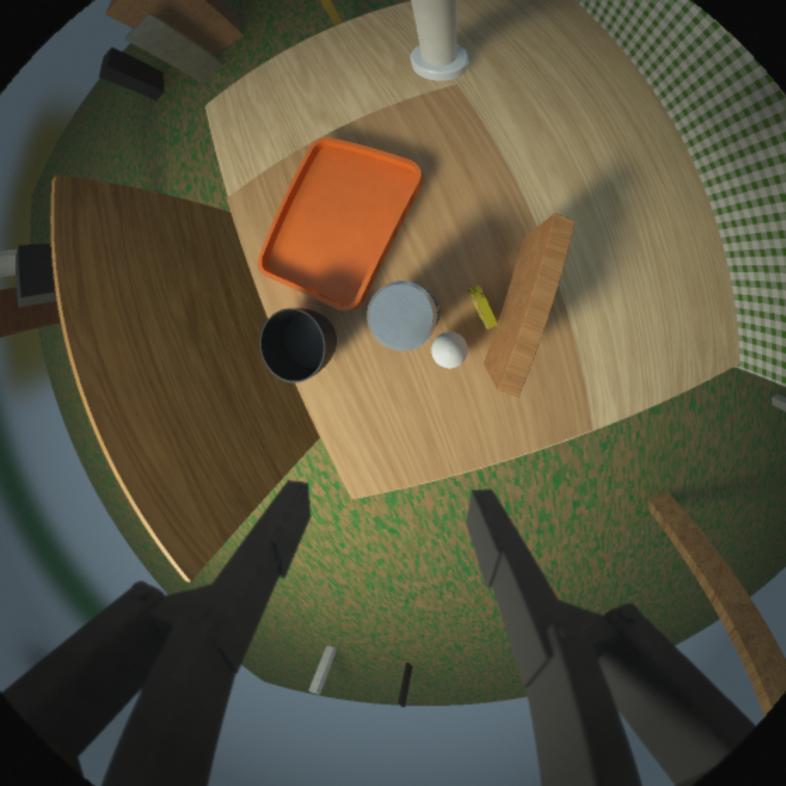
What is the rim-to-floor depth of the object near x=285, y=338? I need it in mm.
58 mm

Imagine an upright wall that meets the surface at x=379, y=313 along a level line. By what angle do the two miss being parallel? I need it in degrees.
90 deg

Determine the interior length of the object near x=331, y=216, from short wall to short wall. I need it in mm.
219 mm

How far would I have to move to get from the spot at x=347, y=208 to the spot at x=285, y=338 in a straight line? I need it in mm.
218 mm

